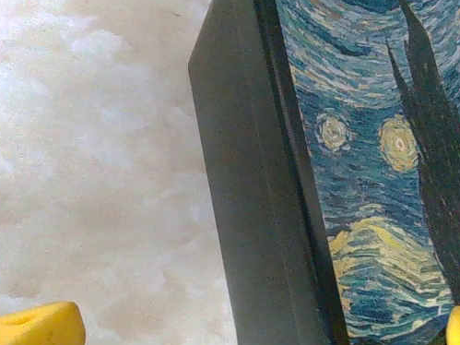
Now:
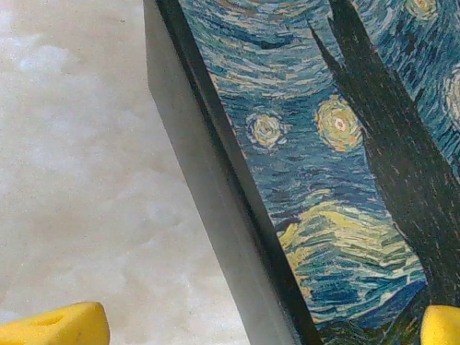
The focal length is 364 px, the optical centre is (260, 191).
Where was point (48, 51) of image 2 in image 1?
[102, 35]
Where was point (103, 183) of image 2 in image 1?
[149, 178]
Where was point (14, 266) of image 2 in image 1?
[52, 256]
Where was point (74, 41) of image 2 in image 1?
[128, 29]
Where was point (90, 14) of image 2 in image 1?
[147, 3]
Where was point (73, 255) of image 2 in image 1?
[113, 251]
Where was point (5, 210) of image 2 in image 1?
[47, 197]
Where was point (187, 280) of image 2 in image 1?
[225, 285]
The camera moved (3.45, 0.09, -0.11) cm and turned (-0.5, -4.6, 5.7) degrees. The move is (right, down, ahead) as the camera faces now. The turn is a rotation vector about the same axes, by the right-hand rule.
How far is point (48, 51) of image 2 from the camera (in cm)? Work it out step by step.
Match in image 1: (102, 35)
Lens distortion: small
With the camera's turn undone = (102, 35) rotated by (0.5, 4.6, -5.7) degrees = (121, 51)
Parallax in x = 121 − 48 = 73 px
Pixels from centre = 121 − 260 = -139 px
Depth = (focal length × move right − pixels from centre × move ahead) / parallax = (364 × 3.45 − (-139) × (-0.11)) / 73 = (1255.8 − 15.29) / 73 = 1240.51 / 73 = 17.0 cm
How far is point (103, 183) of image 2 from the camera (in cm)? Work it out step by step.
Match in image 1: (149, 178)
Lens distortion: small
With the camera's turn undone = (149, 178) rotated by (0.5, 4.6, -5.7) degrees = (179, 185)
Parallax in x = 179 − 103 = 76 px
Pixels from centre = 179 − 260 = -81 px
Depth = (focal length × move right − pixels from centre × move ahead) / parallax = (364 × 3.45 − (-81) × (-0.11)) / 76 = (1255.8 − 8.91) / 76 = 1246.89 / 76 = 16.4 cm
